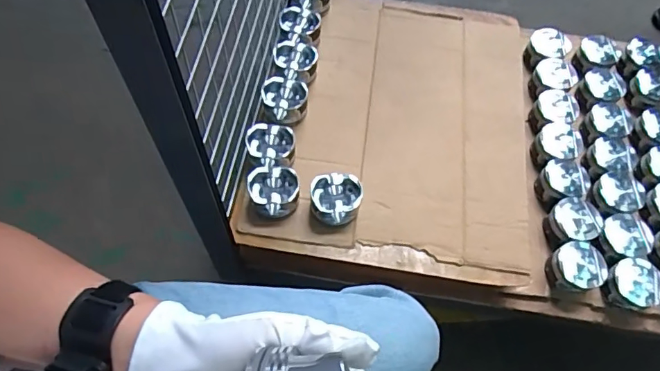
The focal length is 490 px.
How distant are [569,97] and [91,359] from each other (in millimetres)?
1018

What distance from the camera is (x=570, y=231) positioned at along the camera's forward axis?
2.947ft

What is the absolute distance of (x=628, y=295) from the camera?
840 mm

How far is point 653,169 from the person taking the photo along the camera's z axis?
97.0 cm

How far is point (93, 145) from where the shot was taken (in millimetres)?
1265

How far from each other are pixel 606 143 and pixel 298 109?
2.042ft

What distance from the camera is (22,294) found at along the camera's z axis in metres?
0.33

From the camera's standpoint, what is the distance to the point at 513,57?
1049 millimetres

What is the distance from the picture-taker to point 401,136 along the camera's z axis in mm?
968

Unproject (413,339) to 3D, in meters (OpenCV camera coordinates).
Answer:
(0.093, 0.171, 0.547)

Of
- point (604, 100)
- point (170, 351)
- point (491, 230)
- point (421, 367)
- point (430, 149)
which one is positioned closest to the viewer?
point (170, 351)

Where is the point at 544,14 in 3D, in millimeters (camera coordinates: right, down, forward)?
(694, -555, 1597)

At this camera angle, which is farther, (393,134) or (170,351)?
(393,134)

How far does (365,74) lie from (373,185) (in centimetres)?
27.2

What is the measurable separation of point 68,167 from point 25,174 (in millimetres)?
110

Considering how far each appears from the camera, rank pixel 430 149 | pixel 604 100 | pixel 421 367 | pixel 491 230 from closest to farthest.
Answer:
pixel 421 367 < pixel 491 230 < pixel 430 149 < pixel 604 100

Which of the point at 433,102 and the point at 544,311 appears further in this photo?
the point at 433,102

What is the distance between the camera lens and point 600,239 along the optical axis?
890 millimetres

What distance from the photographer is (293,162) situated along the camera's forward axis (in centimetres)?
87.9

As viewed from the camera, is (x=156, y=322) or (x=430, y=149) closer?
(x=156, y=322)

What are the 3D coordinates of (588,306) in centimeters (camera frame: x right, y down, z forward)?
(45.5, 21.3, 87.0)

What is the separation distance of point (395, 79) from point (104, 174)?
0.81 meters

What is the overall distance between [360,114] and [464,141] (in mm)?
212
